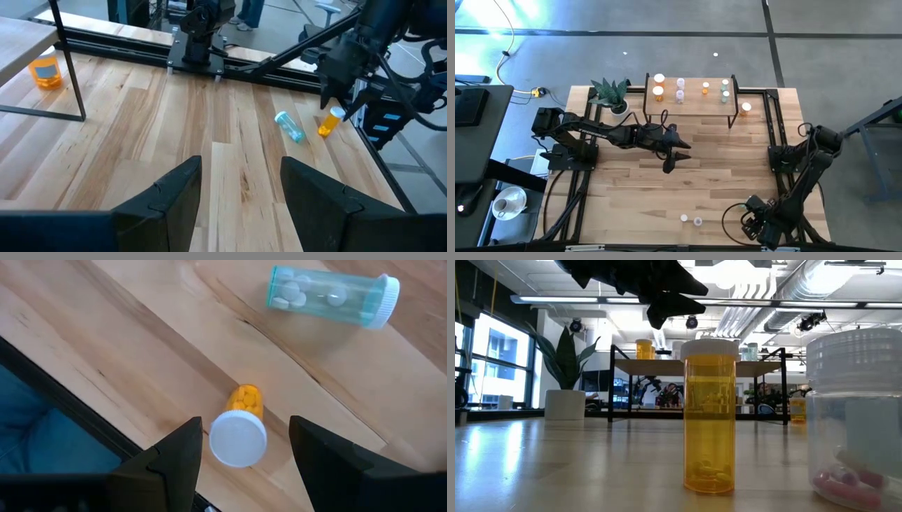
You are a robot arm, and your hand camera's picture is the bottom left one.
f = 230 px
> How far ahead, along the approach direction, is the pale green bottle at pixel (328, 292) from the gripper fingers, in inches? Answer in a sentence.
The axial distance from the jaws to the pale green bottle at pixel (328, 292) is 1.6 in.
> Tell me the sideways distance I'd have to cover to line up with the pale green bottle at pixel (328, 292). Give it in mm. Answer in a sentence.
Relative to the jaws, the side-to-side position of the pale green bottle at pixel (328, 292) is 47 mm right.
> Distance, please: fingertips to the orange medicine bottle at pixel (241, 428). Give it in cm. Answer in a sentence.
Measured from the fingertips, the orange medicine bottle at pixel (241, 428) is 0.9 cm away.
